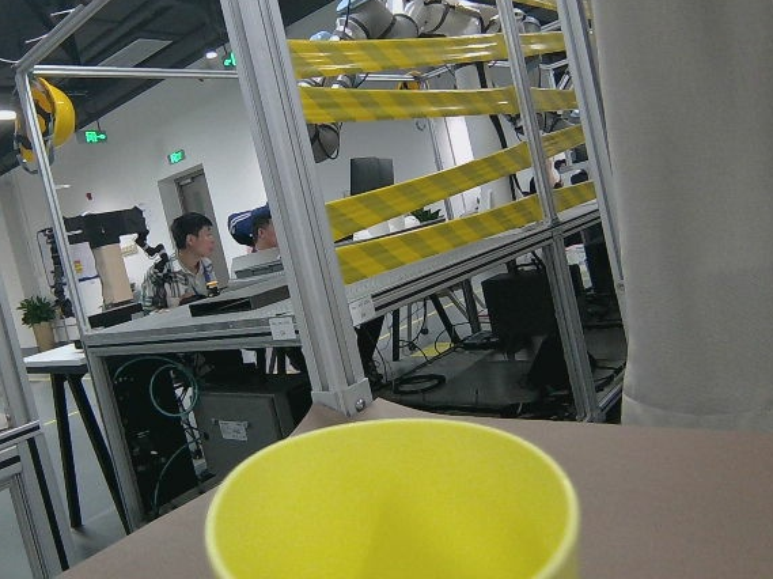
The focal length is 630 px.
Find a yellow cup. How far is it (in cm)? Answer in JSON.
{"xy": [415, 498], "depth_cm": 16.4}
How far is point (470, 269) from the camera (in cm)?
178.0
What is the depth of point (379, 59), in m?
1.648
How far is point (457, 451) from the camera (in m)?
0.158
